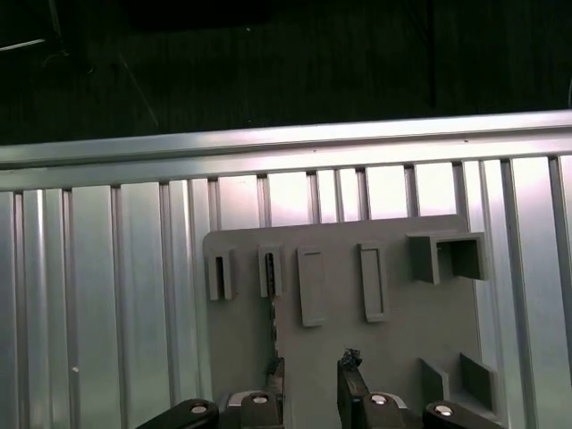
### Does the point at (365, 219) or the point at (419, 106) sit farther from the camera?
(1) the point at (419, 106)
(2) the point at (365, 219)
(1) the point at (419, 106)

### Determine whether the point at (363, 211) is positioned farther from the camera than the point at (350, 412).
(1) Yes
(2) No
(1) Yes

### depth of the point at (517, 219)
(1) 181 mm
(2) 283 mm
(2) 283 mm

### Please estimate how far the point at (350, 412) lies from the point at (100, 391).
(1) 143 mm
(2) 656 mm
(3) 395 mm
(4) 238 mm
(4) 238 mm

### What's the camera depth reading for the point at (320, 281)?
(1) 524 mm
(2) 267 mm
(2) 267 mm

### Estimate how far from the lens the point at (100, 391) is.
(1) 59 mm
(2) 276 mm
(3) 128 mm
(2) 276 mm

